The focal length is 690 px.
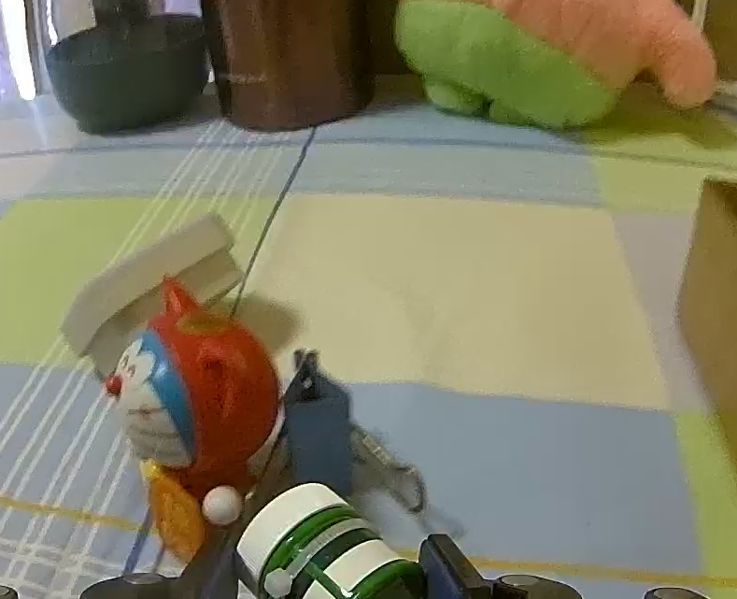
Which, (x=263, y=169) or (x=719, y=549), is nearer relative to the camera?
(x=719, y=549)

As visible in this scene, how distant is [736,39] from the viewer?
420 millimetres

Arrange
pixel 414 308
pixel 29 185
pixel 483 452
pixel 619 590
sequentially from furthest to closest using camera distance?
pixel 29 185, pixel 414 308, pixel 483 452, pixel 619 590

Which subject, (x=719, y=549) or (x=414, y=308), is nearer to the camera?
(x=719, y=549)

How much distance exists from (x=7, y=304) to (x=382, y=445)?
0.202 metres

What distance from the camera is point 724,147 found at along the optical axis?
1.341ft

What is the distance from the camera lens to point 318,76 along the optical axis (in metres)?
0.439

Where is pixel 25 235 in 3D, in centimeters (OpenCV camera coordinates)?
(-19.1, -4.0, 36.0)

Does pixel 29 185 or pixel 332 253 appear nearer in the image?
pixel 332 253

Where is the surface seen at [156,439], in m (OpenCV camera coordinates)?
(-0.055, 0.035, 0.172)

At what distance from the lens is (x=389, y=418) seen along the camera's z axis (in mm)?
234

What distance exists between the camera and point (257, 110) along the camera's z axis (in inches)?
17.55

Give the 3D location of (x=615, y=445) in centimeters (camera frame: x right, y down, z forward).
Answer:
(8.2, 4.7, 21.9)

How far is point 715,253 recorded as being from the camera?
21.8 cm

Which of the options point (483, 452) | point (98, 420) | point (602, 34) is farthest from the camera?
point (602, 34)

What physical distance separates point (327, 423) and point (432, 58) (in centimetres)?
30.1

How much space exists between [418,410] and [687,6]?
0.383 m

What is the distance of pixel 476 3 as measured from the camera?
378 mm

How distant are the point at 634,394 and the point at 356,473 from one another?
4.12 inches

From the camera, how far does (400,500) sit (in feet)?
0.676

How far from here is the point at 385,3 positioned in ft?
1.534

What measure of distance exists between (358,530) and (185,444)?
0.062 meters

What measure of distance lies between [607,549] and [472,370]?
3.43 inches
